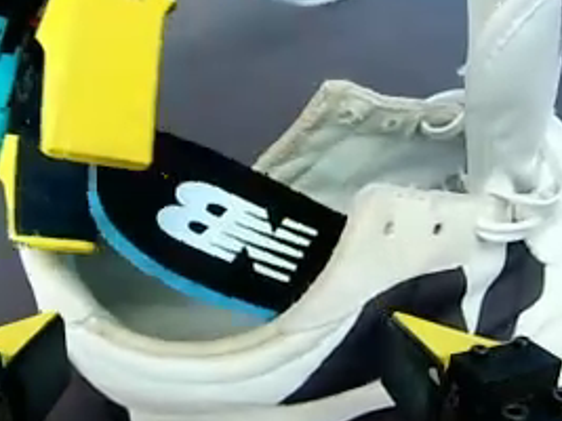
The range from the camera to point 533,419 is 6.2 centimetres.
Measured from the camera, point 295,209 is 12.3 centimetres away.
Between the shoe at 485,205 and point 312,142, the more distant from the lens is point 312,142.
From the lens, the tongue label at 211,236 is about 10.3 centimetres away.
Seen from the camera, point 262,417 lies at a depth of 15.8 centimetres.
